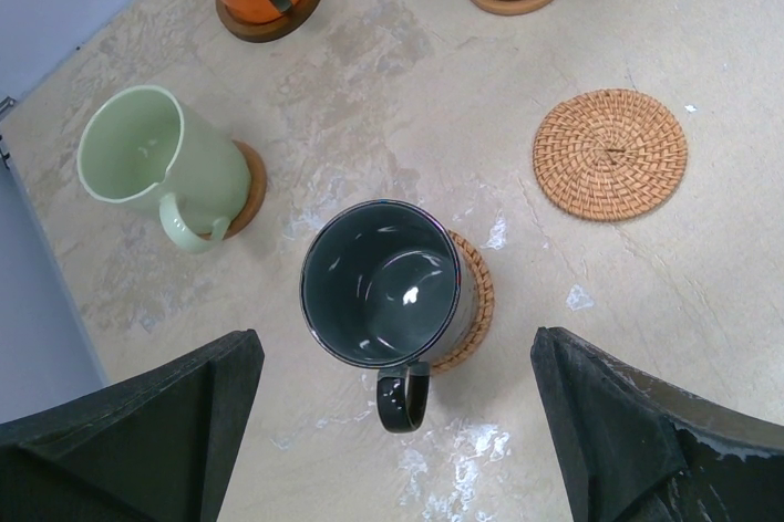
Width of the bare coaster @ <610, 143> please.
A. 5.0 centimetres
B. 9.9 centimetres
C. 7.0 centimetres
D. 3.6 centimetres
B. 9.9 centimetres
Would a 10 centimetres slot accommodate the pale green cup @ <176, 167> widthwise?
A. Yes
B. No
A. Yes
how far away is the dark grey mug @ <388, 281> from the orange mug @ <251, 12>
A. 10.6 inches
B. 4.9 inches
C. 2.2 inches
A. 10.6 inches
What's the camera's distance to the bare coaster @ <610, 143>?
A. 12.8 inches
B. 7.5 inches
A. 12.8 inches
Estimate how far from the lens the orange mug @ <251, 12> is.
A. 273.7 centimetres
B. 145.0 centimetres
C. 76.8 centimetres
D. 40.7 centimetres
D. 40.7 centimetres
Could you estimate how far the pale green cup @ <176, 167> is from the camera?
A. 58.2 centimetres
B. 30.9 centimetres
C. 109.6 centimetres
B. 30.9 centimetres
